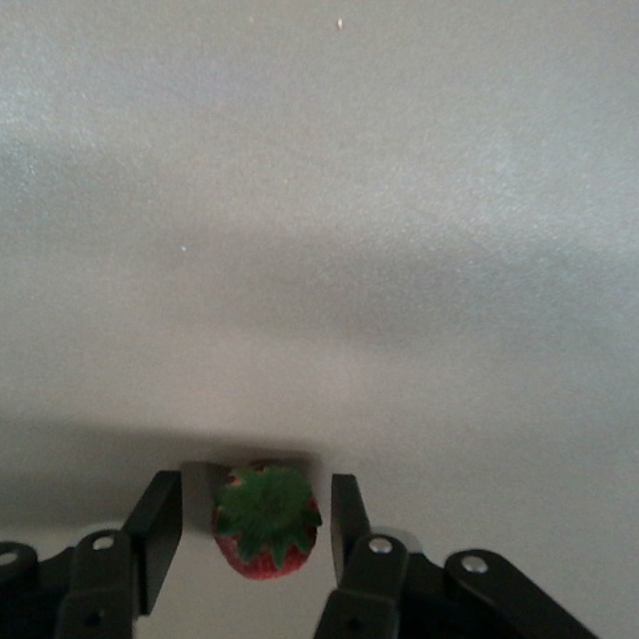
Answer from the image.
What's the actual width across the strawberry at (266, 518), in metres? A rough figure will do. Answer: 0.03
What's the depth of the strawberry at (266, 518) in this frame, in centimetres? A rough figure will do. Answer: 14
